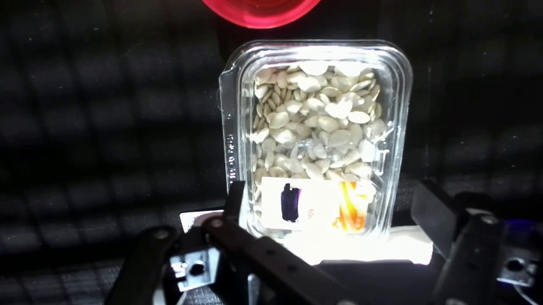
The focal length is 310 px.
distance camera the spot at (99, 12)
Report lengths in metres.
About 0.285 m.
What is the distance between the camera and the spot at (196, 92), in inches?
About 12.1 in.
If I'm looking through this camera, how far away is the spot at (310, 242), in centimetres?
About 34.9 cm.
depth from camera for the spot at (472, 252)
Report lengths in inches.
About 3.5 in.
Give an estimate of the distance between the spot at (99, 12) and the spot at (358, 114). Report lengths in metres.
About 0.251 m.
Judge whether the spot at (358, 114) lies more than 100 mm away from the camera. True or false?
True.
